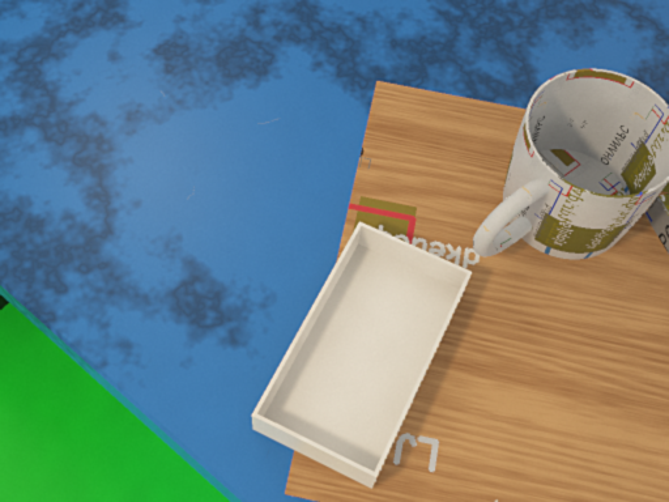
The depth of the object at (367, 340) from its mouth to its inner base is 0.8 inches.
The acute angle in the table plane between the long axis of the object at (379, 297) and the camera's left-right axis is 64 degrees.
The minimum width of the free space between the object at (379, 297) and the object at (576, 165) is 0.4 inches.
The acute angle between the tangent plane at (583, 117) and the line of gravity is 3 degrees.
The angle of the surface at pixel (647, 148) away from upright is 3 degrees.
